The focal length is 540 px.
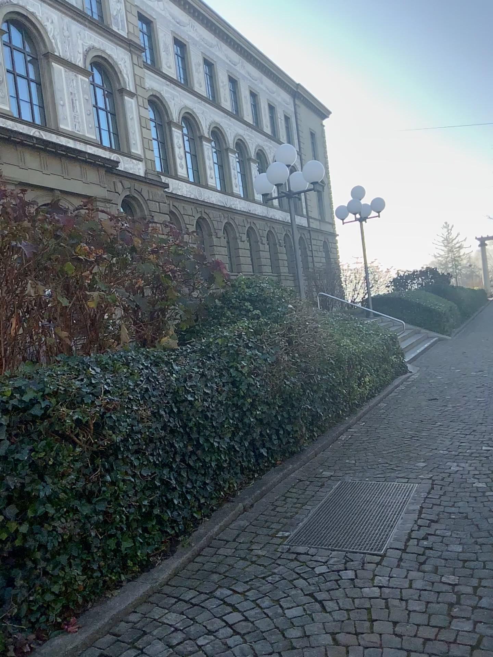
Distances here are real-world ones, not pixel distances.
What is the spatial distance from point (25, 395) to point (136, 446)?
0.82 meters

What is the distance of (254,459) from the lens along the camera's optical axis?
4988mm

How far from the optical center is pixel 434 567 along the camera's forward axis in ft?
10.1

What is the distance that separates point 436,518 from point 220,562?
1.51 metres

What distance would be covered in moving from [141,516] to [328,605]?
129cm

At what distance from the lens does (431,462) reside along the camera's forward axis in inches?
193

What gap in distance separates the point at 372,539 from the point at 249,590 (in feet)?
3.09

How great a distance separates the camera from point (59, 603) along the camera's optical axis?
2760mm

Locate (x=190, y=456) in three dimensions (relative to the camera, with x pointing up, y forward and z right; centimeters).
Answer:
(-102, 410, -42)

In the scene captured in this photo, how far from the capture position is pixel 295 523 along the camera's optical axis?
12.7 ft

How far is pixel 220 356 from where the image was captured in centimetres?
491

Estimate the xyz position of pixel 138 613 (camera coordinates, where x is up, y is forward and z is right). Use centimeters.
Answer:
(-154, 287, -56)

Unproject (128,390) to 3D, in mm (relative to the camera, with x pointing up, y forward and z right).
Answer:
(-459, 3635, -781)

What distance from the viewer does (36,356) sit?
4.18 m

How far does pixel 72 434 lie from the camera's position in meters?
3.11

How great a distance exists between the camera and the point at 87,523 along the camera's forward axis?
9.74ft
